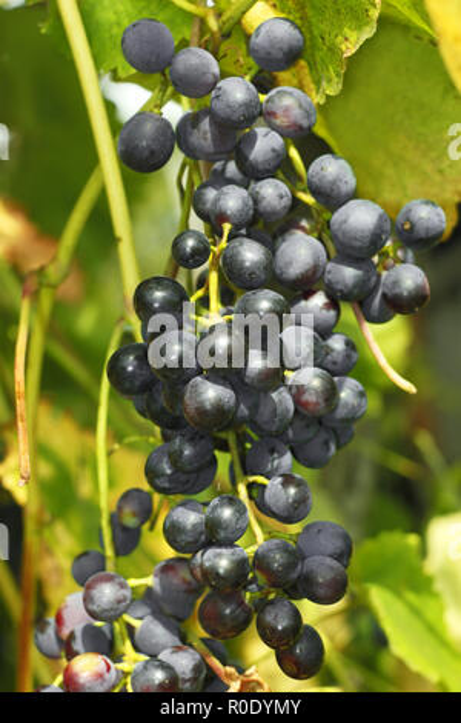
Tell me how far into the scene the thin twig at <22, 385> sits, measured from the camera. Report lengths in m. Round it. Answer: Around 0.33 m.
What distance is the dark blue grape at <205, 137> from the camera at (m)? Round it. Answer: Around 0.33 m.
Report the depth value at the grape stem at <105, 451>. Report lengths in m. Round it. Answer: Around 0.35 m.
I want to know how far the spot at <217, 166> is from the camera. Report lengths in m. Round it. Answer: Around 0.33 m.
